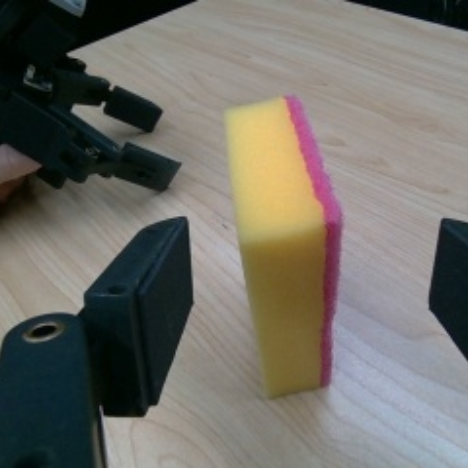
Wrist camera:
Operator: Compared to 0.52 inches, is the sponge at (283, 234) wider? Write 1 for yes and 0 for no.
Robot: 1
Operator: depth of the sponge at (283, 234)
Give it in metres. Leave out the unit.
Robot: 0.114
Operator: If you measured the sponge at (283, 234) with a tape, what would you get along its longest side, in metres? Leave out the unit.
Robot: 0.121
